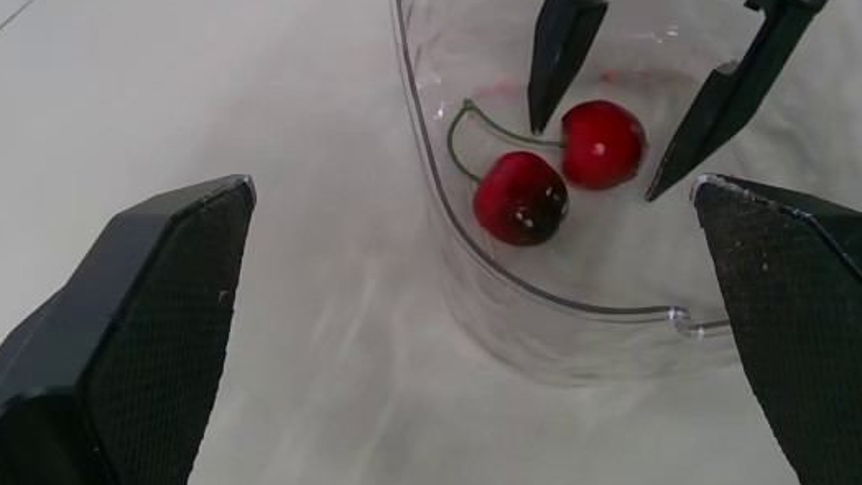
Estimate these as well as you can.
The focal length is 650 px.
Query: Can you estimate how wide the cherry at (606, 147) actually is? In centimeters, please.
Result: 2.7 cm
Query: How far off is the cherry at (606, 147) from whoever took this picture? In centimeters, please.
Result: Maybe 21.3 cm.
